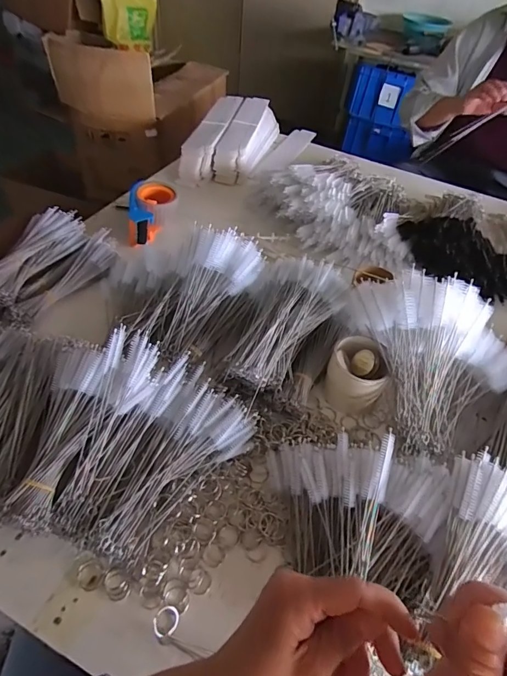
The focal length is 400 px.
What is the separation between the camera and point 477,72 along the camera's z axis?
1.09 m

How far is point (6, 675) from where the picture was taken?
41.9 cm

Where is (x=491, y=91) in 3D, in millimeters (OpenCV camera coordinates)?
(548, -565, 917)

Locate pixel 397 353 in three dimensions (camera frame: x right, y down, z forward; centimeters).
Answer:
(18.4, 1.9, 51.1)

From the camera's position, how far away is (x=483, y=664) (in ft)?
0.56

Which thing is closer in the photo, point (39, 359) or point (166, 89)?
point (39, 359)

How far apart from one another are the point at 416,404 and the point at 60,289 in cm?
55.5

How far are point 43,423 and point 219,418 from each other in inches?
8.13

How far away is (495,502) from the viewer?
1.253 feet

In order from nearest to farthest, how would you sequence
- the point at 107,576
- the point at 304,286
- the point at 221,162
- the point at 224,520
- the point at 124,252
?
the point at 107,576, the point at 224,520, the point at 304,286, the point at 124,252, the point at 221,162

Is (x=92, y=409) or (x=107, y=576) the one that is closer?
(x=107, y=576)

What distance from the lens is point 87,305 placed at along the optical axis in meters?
0.65

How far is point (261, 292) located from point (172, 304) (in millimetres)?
135

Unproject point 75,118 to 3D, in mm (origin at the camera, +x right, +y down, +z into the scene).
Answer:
(-480, -591, 1077)

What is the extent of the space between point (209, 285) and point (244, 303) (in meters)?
0.06

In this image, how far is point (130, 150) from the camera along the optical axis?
1.12m

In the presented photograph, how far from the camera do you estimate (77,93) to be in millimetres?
1026

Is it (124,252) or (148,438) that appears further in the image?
(124,252)

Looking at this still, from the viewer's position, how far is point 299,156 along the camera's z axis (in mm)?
1098

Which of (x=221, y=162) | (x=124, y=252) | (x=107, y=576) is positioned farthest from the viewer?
(x=221, y=162)

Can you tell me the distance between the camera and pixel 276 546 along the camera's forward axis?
1.451 ft

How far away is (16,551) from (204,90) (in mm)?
1294

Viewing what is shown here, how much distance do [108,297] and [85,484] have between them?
325mm
